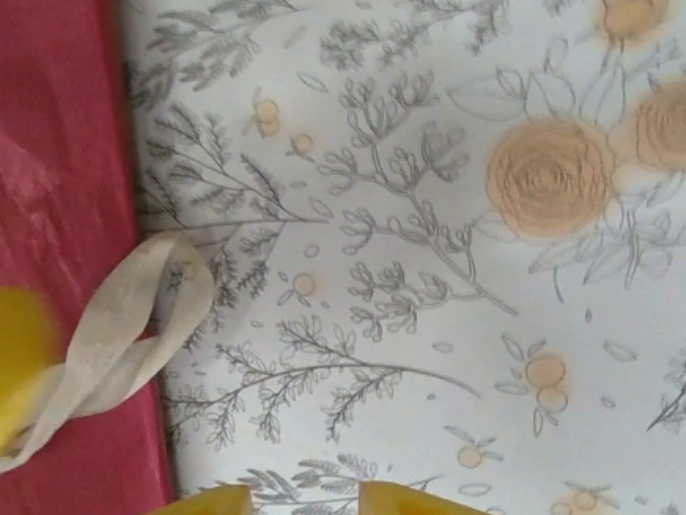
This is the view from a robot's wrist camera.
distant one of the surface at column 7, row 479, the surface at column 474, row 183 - the surface at column 7, row 479
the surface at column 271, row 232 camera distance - 247 mm
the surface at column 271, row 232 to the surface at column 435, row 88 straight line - 83 mm
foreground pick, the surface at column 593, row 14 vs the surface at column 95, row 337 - the surface at column 593, row 14
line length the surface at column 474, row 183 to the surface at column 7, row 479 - 261 mm
